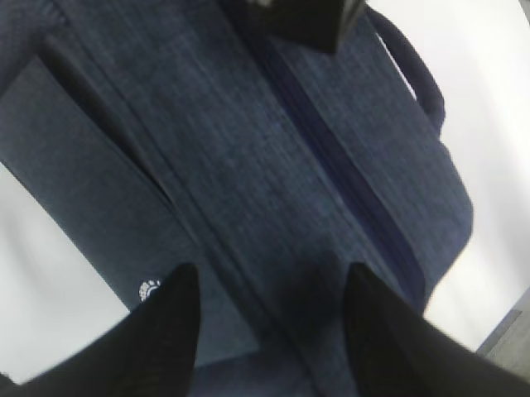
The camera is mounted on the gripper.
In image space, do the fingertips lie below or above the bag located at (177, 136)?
The fingertips appear below the bag located at (177, 136) in the image.
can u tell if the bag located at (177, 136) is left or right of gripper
Looks like left.
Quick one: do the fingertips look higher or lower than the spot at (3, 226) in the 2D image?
In the 2D image, the fingertips appear lower than the spot at (3, 226).
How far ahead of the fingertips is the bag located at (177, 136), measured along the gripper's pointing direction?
Roughly 0.011 m ahead of the tips.
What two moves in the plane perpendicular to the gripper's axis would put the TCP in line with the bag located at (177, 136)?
The gripper should go 0.027 m to the left and 0.048 m up.
